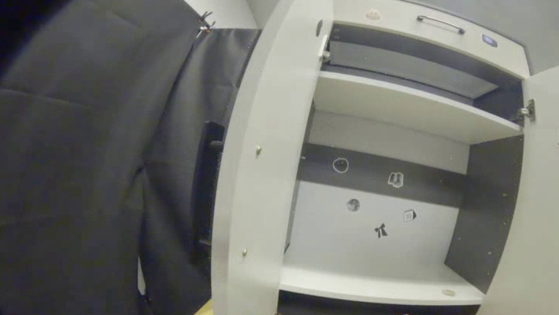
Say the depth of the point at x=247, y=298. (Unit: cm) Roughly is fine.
22

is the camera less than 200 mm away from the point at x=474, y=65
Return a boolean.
False

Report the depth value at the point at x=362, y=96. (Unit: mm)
524

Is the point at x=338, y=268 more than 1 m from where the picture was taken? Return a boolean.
False

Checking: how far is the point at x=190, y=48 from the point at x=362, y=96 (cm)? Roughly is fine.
88

